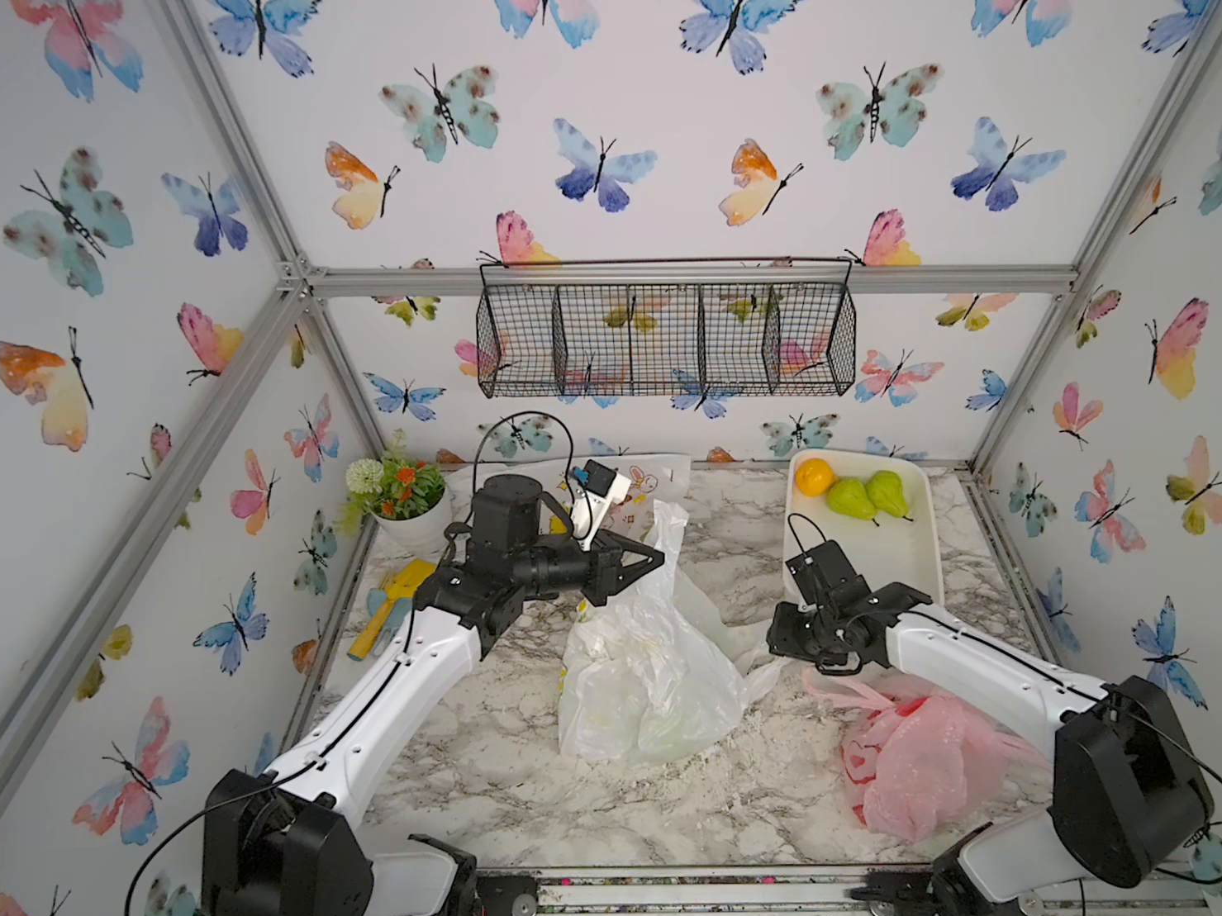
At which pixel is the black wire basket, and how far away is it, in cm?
(740, 326), 99.9 cm
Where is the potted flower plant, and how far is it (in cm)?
(402, 494), 98.5 cm
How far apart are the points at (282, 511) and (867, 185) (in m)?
0.977
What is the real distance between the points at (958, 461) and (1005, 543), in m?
0.198
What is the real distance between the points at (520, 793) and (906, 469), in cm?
85.1
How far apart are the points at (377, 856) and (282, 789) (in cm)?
15.8
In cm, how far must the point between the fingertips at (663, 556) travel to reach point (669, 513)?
6.4
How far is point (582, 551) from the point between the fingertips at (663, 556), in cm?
10.8
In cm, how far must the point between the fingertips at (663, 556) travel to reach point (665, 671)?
17.2
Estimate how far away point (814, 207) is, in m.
0.898
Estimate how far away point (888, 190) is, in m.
0.875
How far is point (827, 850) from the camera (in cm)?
80.1
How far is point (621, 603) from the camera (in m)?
0.756
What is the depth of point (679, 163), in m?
0.851
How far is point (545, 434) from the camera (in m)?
1.226
